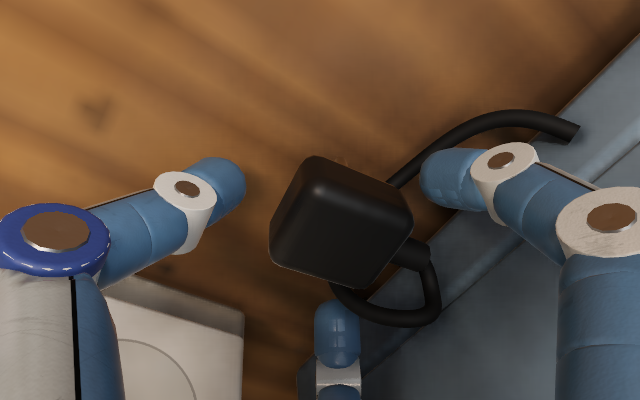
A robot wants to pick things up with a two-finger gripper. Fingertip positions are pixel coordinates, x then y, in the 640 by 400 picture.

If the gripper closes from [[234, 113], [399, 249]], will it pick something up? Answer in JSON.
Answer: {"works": true}

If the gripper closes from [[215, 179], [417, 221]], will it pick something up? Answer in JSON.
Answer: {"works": true}

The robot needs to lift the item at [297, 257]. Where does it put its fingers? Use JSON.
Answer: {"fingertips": [[219, 178], [419, 214]]}

